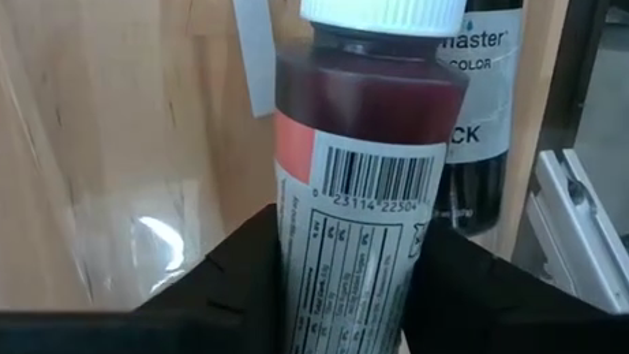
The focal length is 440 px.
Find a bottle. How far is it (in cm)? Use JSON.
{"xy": [367, 94], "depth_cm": 6.4}
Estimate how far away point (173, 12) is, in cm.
10.8
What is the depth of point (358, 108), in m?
0.07
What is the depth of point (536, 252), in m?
0.17
